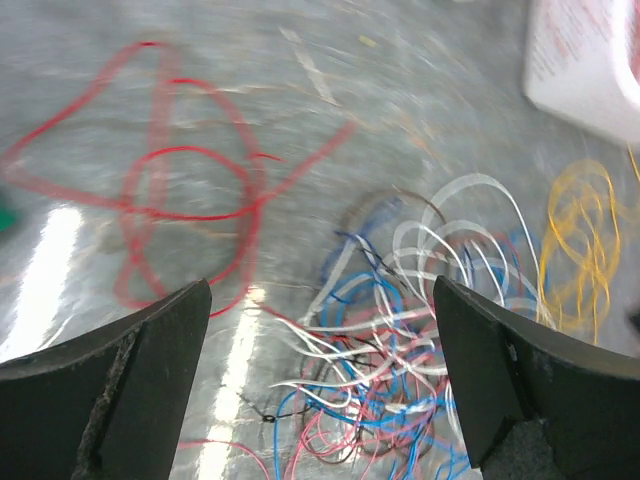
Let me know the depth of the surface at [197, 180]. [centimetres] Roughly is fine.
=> 25 centimetres or so.
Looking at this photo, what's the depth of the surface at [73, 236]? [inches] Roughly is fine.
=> It's about 9 inches away.
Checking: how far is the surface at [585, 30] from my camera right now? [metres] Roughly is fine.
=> Its depth is about 0.30 metres.
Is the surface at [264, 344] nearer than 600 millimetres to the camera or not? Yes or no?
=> yes
